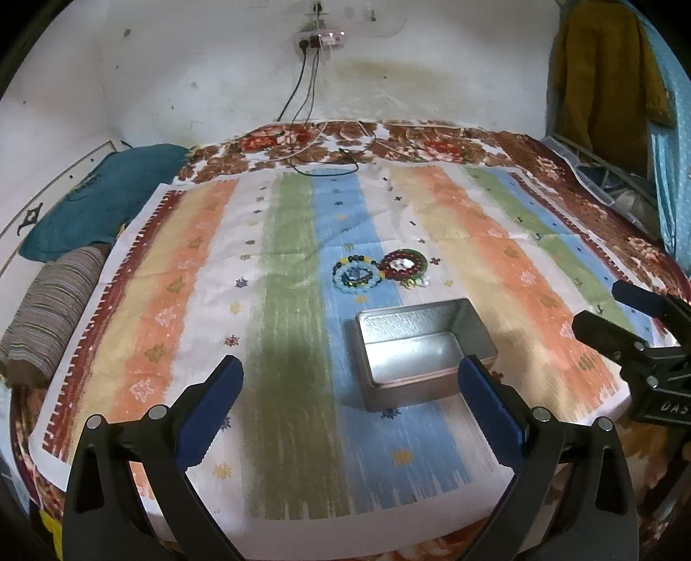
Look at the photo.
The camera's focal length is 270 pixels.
Query: Okay, how far behind point [174, 346] does point [134, 186] sit?
Result: It's 256 millimeters farther away.
Query: distance from camera to point [415, 292]?
Result: Looks like 399 millimeters.
Query: Estimate the distance between the camera and point [441, 489].
Result: Its depth is about 190 millimeters.
